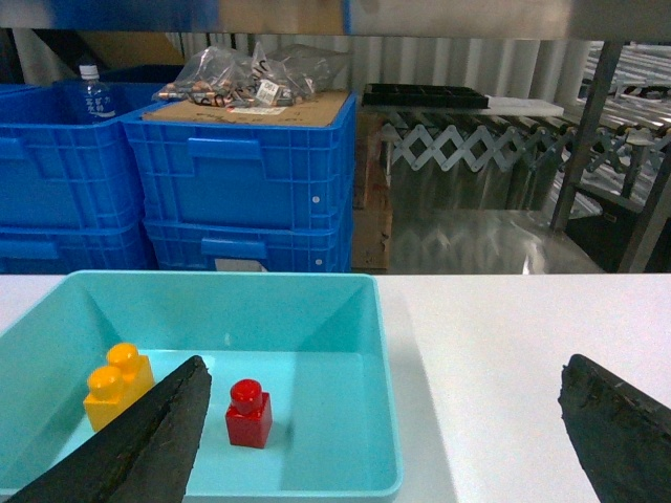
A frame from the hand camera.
how wide would u say the red block is
Use centimeters. Tell me briefly.
Roughly 3.8 centimeters.

Is it the blue box at column 304, row 334 or the red block that's closer to the camera? Answer in a sentence.
That's the red block.

Distance between the red block at column 247, row 414 and the blue box at column 304, row 334 please
Use centimeters. Tell me briefly.
Approximately 12.8 centimeters.

